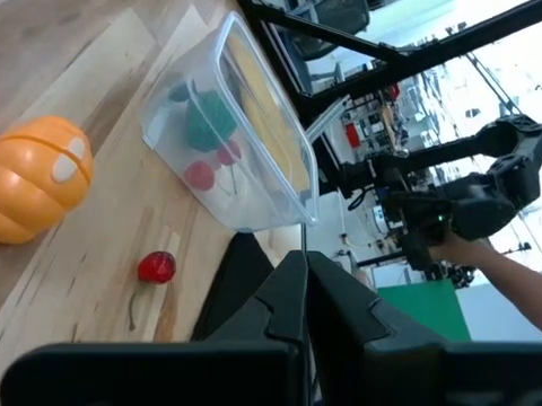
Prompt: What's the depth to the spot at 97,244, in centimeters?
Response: 21.4 cm

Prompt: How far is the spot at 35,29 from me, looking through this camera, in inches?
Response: 8.7 in

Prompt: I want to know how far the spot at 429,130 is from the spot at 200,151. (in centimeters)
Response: 452.6 cm

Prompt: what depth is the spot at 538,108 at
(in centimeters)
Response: 332.9 cm

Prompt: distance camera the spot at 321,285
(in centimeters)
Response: 8.2 cm

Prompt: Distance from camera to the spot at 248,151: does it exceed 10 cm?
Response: Yes

